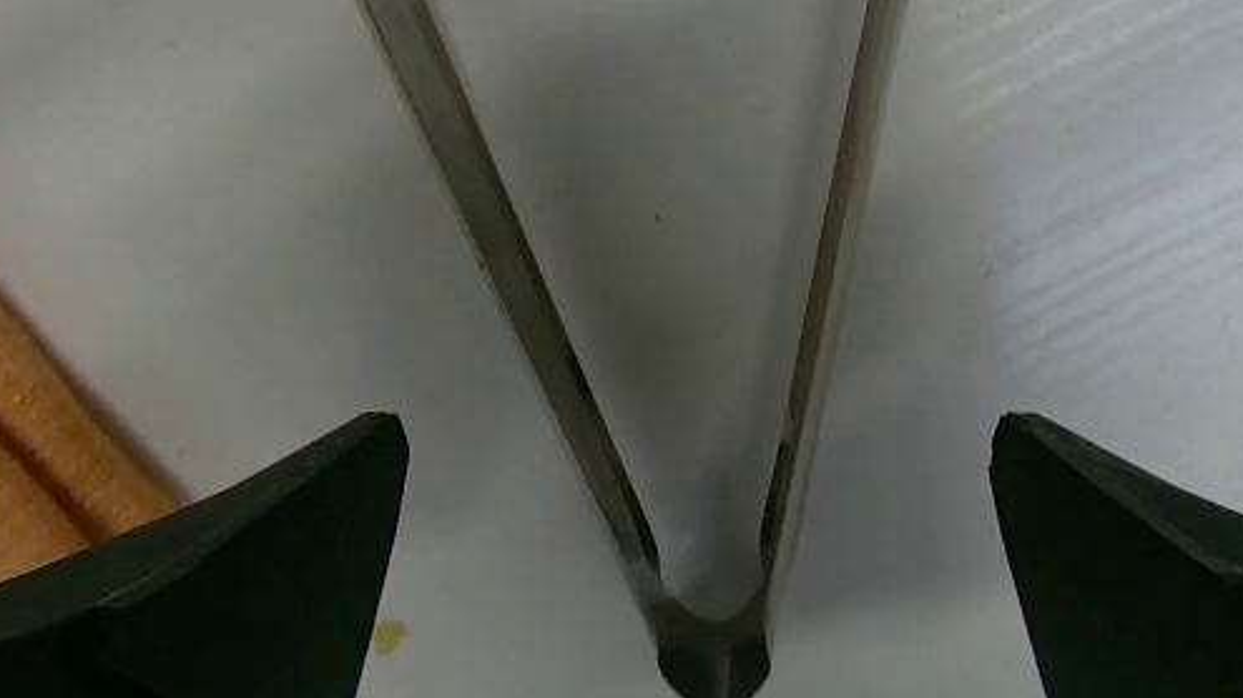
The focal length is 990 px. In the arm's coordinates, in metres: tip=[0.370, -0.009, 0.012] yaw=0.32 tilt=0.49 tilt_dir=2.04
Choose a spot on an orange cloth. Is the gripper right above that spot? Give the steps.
Orange cloth: at (11, 478)
Spot straight below the gripper: (710, 350)
Error right in the image: about -0.121 m
Error up in the image: about -0.018 m
Image right, in the arm's axes = (cos(yaw), sin(yaw)) = (cos(0.32), sin(0.32)) = (0.949, 0.315)
Image up, in the arm's axes = (-sin(yaw), cos(yaw)) = (-0.315, 0.949)
Move = error right * image right + error up * image up = -0.121 * (0.949, 0.315) + (-0.018) * (-0.315, 0.949) = (-0.109, -0.055) m
Goal = tip + move = (0.370, -0.009) + (-0.109, -0.055) = (0.261, -0.064) m
Length of the move = sqrt((-0.109)^2 + (-0.055)^2) = 0.122 m
Lined up (within 0.02 m)? 0.122 >= 0.02, so no
